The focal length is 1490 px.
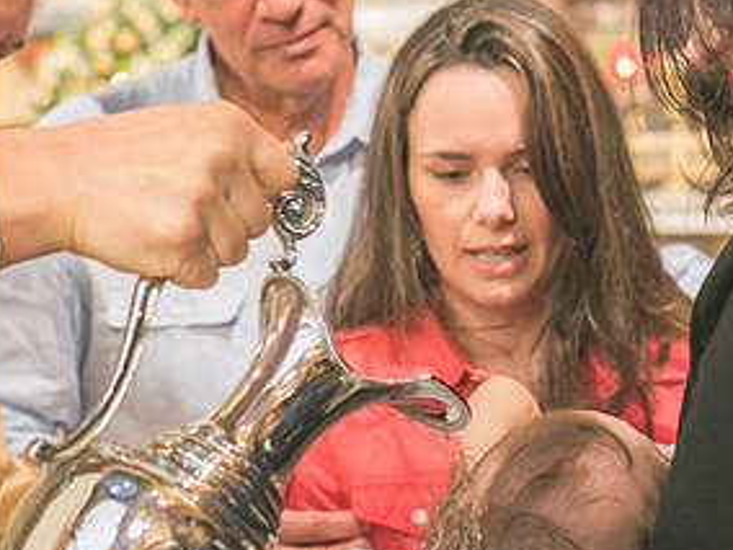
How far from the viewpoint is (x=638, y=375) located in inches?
82.1

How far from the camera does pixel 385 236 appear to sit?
7.41ft

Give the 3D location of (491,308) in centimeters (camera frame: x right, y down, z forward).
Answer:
(19, 5, 221)

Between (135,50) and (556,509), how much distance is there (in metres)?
3.63

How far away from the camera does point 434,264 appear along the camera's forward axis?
226cm

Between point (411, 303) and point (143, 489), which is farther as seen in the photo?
point (411, 303)

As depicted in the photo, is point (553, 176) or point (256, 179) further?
point (553, 176)

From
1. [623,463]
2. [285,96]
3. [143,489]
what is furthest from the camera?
[285,96]

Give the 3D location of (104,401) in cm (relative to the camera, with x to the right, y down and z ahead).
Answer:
(-18, 9, 105)

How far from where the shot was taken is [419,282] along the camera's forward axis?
2241mm

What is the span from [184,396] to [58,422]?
20cm

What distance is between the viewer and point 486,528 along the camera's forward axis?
1253mm

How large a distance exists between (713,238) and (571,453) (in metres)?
2.85

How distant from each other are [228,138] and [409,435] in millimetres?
938

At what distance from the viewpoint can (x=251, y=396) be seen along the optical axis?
112cm

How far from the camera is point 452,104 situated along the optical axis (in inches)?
84.9

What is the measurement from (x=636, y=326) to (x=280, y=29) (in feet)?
2.93

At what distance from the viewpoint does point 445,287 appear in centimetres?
225

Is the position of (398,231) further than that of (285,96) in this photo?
No

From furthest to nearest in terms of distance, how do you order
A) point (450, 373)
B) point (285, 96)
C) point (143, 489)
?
point (285, 96) → point (450, 373) → point (143, 489)

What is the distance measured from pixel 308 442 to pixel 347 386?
0.17 ft

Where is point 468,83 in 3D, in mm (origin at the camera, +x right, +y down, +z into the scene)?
(148, -278, 2159)

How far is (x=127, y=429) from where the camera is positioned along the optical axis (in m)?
2.47
